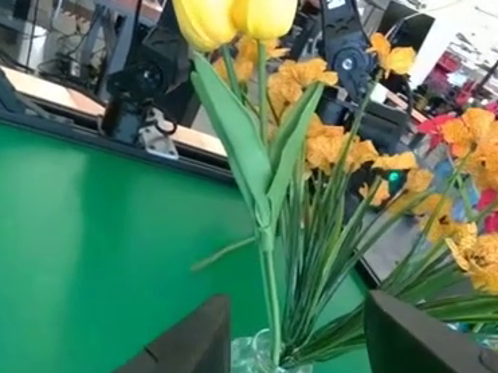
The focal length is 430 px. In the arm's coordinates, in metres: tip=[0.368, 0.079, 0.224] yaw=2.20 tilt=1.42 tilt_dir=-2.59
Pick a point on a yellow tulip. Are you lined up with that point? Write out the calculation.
Yellow tulip: at (208, 31)
Where the gripper would land if lowered vertically: below the image
Offset right in the image ≈ -0.052 m
Offset up in the image ≈ 0.178 m
Image right, in the arm's axes = (cos(yaw), sin(yaw)) = (cos(2.20), sin(2.20)) = (-0.589, 0.808)
Image up, in the arm's axes = (-sin(yaw), cos(yaw)) = (-0.808, -0.589)
Move = offset right × image right + offset up × image up = -0.052 × (-0.589, 0.808) + 0.178 × (-0.808, -0.589) = (-0.113, -0.147) m
Goal = tip + move = (0.368, 0.079) + (-0.113, -0.147) = (0.255, -0.068) m
Length of the move = √((-0.113)² + (-0.147)²) = 0.185 m
Lined up (within 0.02 m)? 0.185 ≥ 0.02, so no
